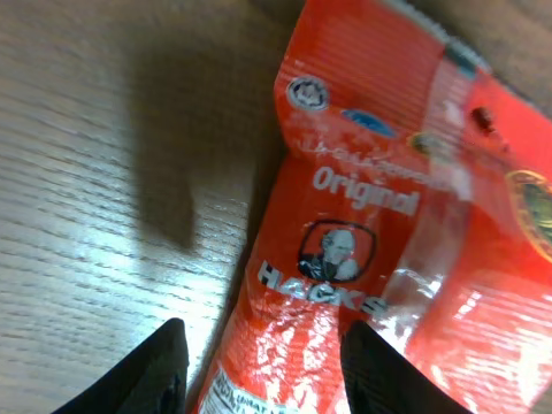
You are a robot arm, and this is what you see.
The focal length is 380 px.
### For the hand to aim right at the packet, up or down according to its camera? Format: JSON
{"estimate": "up"}

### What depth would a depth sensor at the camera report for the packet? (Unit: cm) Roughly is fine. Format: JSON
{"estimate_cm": 10}

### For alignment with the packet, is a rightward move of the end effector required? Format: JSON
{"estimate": true}

